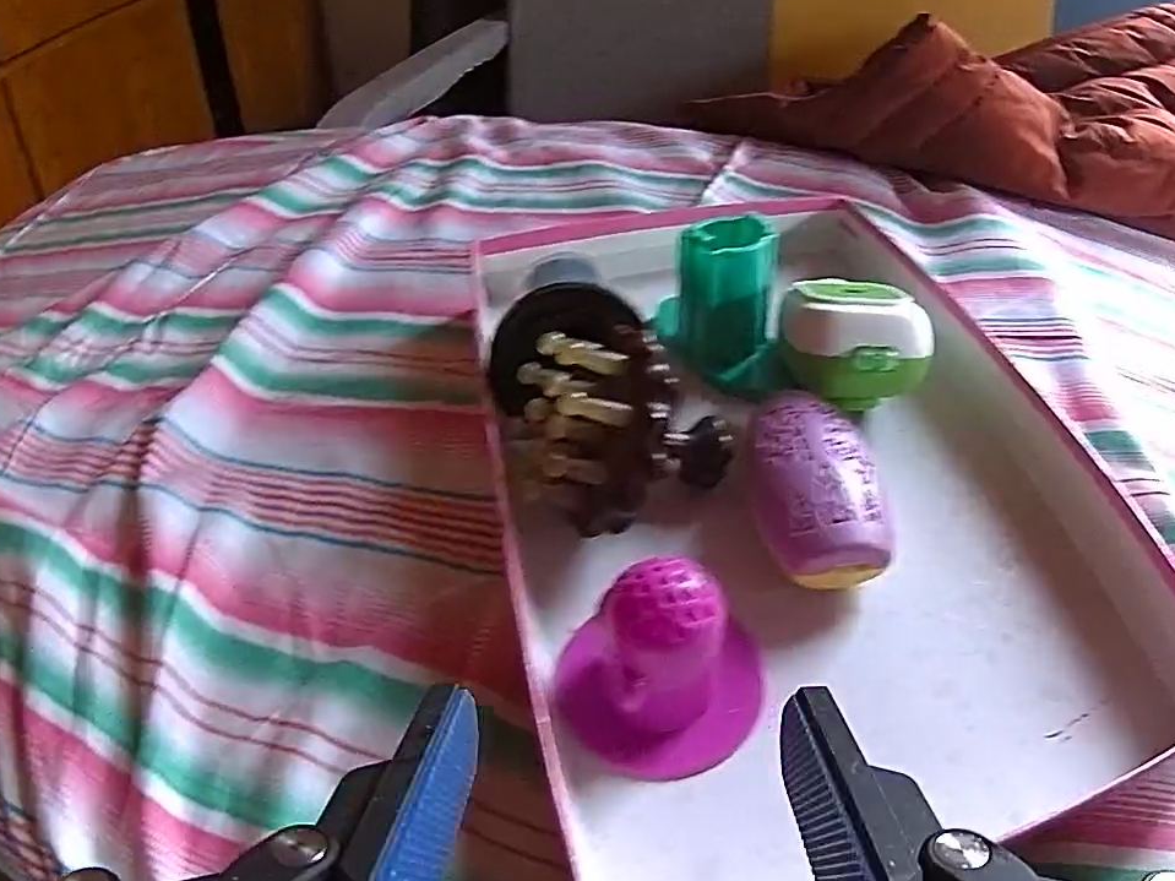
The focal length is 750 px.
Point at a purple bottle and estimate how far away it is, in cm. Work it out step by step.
Position in the image: (811, 473)
Edges: (753, 507), (874, 474)
Size in the image = √((874 − 753)² + (507 − 474)²) = 125 px
Real size ≈ 3.9 cm
Depth = focal length × real size ÷ size in the image = 750 × 3.9 ÷ 125 = 23.4 cm
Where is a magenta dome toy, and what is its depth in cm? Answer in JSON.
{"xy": [654, 684], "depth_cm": 17.5}
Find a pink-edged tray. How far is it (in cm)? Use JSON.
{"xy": [1029, 656], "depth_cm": 20.1}
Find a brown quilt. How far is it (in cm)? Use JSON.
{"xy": [1144, 119], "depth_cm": 42.1}
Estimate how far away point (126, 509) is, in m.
0.26
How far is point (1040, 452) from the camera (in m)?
0.24
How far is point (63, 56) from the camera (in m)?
0.65
